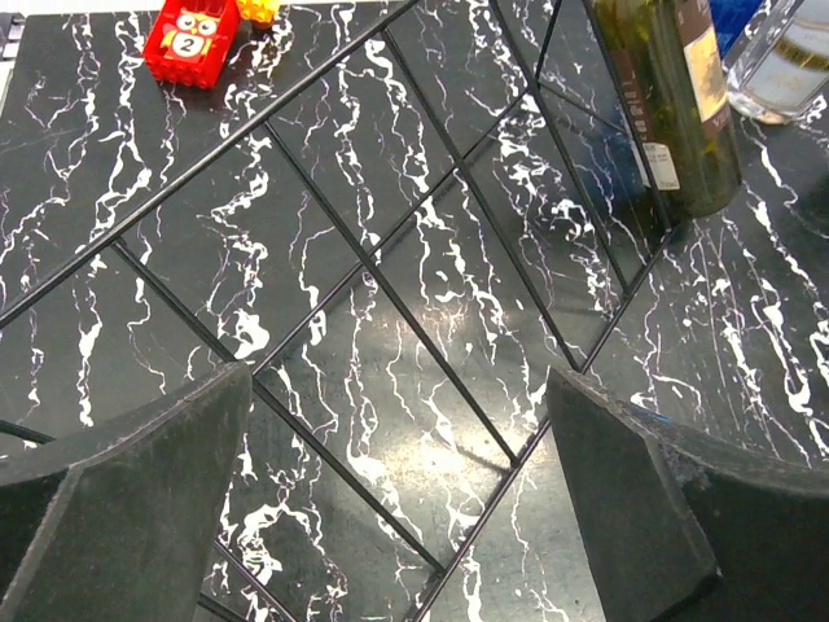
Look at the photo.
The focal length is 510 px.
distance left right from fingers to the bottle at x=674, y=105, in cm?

Close to 20.4 centimetres to the right.

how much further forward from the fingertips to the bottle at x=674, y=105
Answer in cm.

Around 28.3 centimetres to go.

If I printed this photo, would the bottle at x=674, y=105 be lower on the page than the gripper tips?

No.

